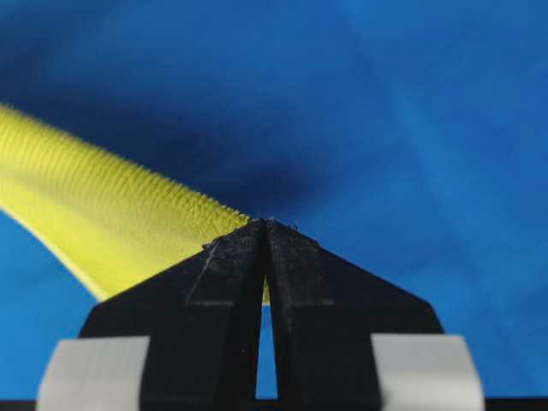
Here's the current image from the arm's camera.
Between the surface at (402,64) and the surface at (109,305), the one that lies farther from the camera is the surface at (402,64).
Measured in 3D, the distance from the surface at (507,355) to the surface at (127,56) is 25.3 cm.
Between the surface at (130,388) and the surface at (507,355), the lens is nearest to the surface at (130,388).
The range from the camera to the surface at (235,34) is 30.3 cm.
The camera sees the surface at (311,338) at a depth of 8.1 cm.
The depth of the surface at (127,56) is 30.1 cm.
